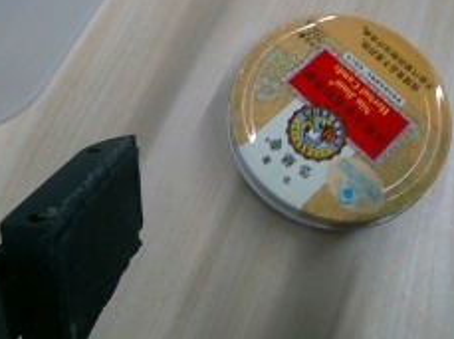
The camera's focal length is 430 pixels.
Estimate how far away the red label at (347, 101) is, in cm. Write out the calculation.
Physical span ≈ 3.6 cm
Opposite edges: (307, 64), (391, 140)
Span in pixels = √((391 − 307)² + (140 − 64)²) = 113 px
Distance = focal length × physical span / span in pixels = 430 × 3.6 / 113 = 13.7 cm
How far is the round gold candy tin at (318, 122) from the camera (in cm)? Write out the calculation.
Physical span ≈ 6.9 cm
Opposite edges: (230, 122), (451, 122)
Span in pixels = 451 − 230 = 221 px
Distance = focal length × physical span / span in pixels = 430 × 6.9 / 221 = 13.4 cm
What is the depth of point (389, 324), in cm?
13.6
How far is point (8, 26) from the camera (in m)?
0.164
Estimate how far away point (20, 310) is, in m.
0.066
